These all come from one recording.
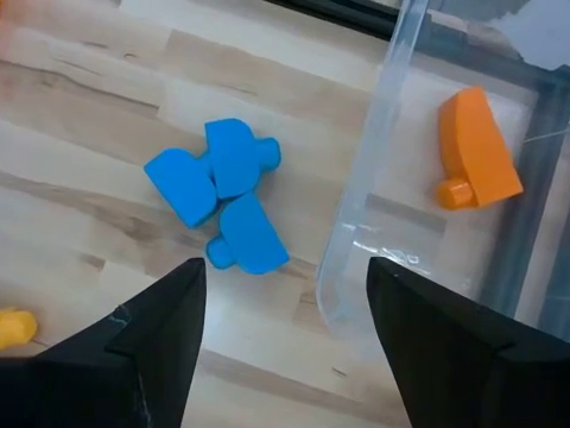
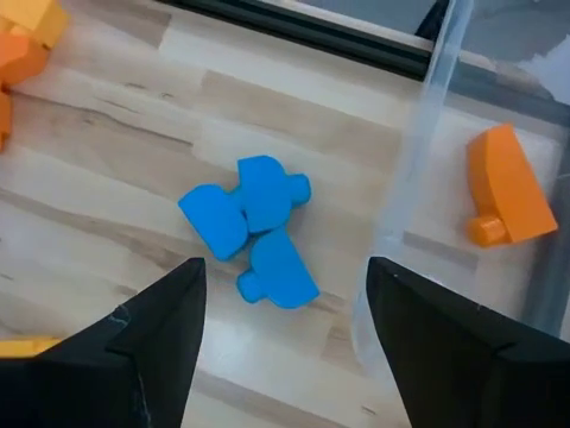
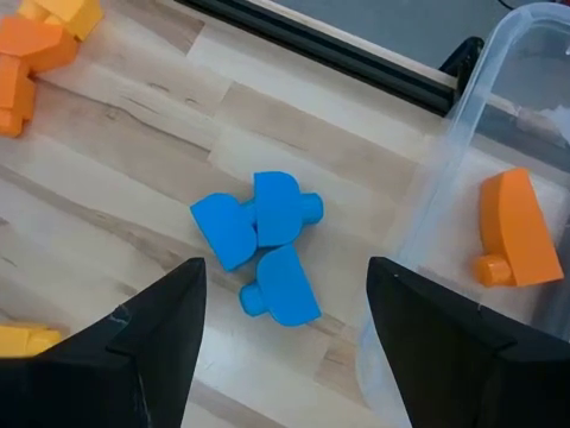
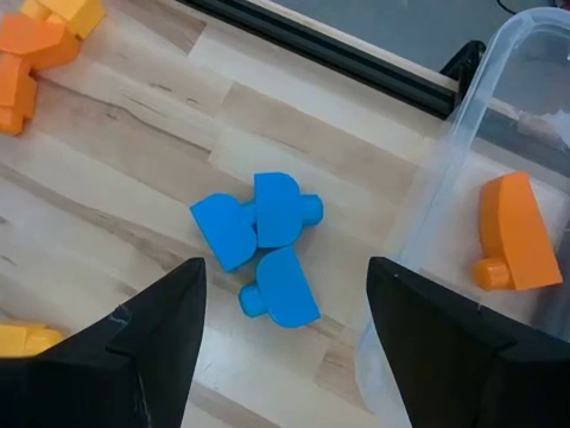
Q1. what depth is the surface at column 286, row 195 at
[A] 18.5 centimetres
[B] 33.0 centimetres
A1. [B]

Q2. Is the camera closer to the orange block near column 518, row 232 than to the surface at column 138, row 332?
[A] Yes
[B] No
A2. [B]

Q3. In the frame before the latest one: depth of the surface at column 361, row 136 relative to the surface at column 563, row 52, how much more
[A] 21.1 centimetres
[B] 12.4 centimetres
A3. [B]

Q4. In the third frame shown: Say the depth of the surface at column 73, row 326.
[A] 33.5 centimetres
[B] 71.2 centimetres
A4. [A]

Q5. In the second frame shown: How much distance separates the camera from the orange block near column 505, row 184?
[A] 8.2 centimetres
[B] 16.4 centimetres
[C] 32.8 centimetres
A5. [C]

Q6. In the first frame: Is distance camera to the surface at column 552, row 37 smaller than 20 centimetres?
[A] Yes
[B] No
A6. [B]

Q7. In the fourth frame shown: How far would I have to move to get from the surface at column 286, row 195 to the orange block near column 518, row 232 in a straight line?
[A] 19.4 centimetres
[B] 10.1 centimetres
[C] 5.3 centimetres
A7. [A]

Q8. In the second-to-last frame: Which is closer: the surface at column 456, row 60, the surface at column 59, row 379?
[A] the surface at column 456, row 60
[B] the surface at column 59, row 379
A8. [B]

